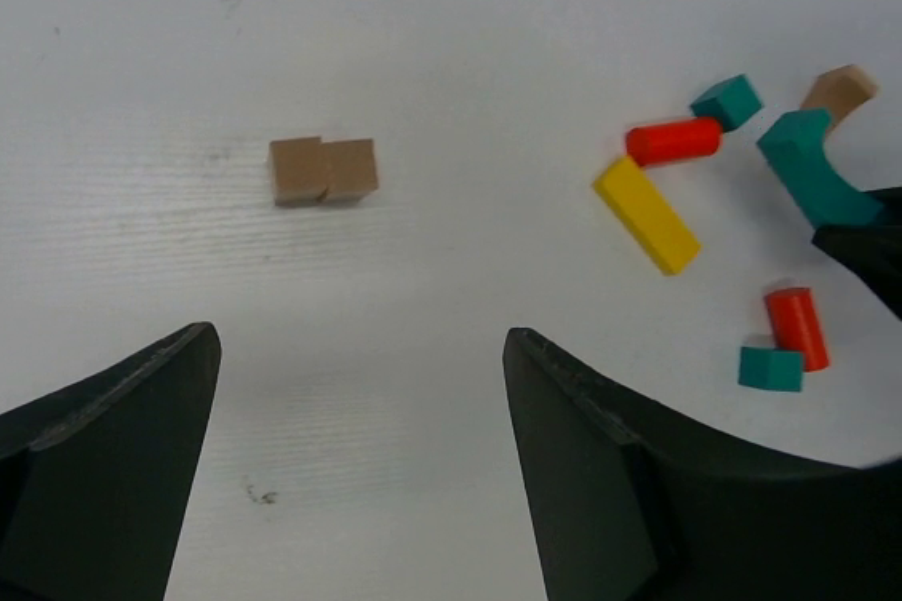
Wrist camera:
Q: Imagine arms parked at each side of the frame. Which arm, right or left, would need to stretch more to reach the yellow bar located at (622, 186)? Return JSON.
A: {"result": "left"}
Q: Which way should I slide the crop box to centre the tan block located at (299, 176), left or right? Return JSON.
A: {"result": "left"}
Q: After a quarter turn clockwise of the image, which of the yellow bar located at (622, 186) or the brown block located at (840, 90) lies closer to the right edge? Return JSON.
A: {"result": "the brown block"}
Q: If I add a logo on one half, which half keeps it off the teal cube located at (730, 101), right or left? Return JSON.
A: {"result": "left"}
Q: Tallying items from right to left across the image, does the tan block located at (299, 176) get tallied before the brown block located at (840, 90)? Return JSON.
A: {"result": "no"}
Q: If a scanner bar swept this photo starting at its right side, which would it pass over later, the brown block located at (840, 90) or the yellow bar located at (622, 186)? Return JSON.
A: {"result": "the yellow bar"}
